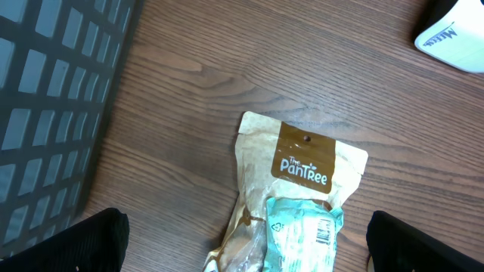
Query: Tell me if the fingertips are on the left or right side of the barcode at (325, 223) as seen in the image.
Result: left
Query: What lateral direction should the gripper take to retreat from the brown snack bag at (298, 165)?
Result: left
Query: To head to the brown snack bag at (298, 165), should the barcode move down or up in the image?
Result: up
